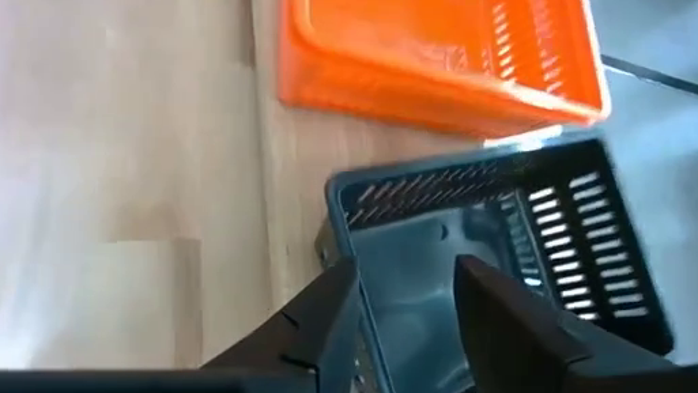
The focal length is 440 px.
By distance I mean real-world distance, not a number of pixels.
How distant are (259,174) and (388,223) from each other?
7.3cm

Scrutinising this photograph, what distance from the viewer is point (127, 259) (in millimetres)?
197

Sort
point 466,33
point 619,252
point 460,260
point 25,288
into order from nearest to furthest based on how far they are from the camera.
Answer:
point 460,260 → point 25,288 → point 619,252 → point 466,33

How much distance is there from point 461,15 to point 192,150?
0.174 m

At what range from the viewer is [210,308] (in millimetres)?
206

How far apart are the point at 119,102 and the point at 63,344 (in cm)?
10.8

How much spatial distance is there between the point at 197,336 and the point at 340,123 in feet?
0.382

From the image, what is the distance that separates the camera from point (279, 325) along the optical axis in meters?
0.070

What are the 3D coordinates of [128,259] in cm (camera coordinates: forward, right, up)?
(19.7, -9.6, -2.7)

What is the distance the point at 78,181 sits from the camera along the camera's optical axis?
197 mm

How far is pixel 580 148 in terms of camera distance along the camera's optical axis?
205mm

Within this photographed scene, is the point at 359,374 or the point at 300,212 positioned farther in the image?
the point at 300,212

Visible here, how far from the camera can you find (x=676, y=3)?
7.988 ft

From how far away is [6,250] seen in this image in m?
0.179

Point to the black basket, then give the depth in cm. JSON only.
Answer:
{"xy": [514, 234], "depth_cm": 24.2}

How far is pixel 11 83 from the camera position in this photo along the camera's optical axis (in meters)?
0.196

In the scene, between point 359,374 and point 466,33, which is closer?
point 359,374

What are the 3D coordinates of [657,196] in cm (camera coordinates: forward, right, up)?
(180.5, 130.7, 0.1)
